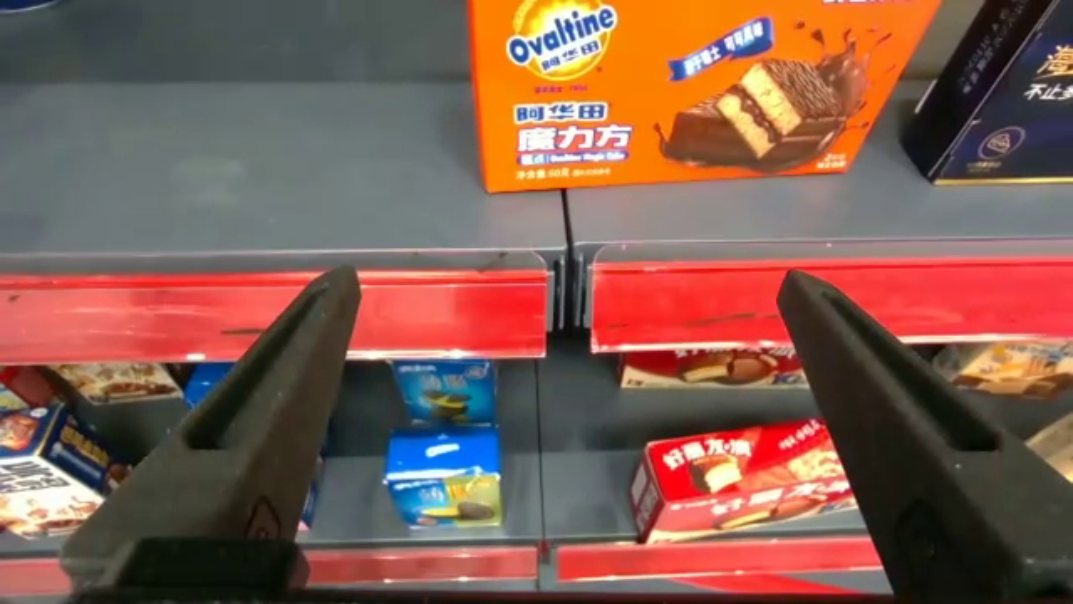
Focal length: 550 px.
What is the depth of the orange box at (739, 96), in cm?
25.3
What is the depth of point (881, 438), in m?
0.088
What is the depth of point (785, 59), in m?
0.236
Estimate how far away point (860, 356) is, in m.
0.094
